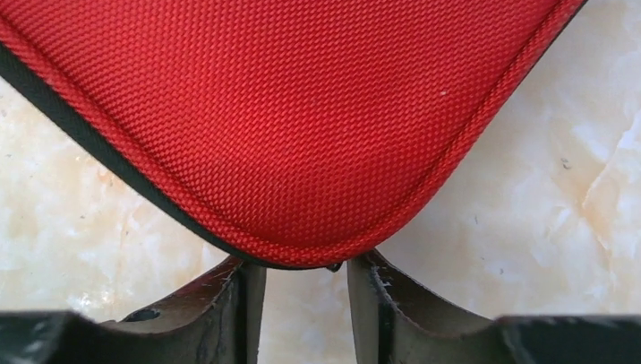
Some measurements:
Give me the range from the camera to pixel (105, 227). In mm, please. Close to 189 mm.
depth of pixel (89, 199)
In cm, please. 19.0 cm.
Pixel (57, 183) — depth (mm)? Its depth is about 189 mm.
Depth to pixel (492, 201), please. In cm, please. It's about 20.0 cm away.
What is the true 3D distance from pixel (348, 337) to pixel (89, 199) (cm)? roughly 14.6 cm
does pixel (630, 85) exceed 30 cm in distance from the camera no
